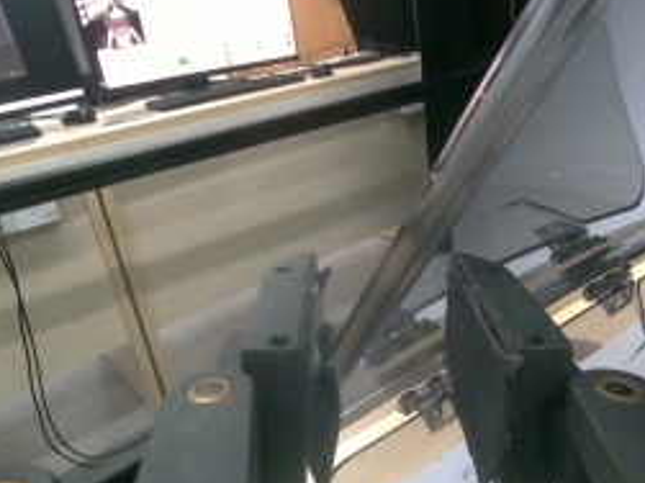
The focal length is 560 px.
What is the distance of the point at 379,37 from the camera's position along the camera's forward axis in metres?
1.798

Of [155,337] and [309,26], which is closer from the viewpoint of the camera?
[155,337]

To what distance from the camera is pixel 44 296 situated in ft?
3.892

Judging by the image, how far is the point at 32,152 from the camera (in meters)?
1.084

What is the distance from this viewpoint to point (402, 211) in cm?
173.7

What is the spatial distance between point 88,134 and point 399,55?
3.252 ft

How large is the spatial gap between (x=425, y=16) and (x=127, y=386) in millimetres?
1209

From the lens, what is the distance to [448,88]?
123.8cm

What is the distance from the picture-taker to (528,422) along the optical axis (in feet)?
0.243

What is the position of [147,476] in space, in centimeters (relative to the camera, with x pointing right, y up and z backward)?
(-1.8, -2.4, -5.6)

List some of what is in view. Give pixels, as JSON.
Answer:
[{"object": "clear lid", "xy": [504, 101]}]

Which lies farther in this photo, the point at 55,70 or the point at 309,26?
the point at 309,26

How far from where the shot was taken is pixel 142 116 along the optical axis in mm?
1321

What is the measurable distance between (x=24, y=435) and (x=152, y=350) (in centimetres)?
43.0

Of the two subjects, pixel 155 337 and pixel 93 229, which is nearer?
pixel 93 229

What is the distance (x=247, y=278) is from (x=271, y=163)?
0.313 metres

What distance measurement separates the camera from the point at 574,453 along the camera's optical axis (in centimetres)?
7.0

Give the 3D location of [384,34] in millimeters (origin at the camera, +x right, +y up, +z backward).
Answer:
(195, 649, -1781)
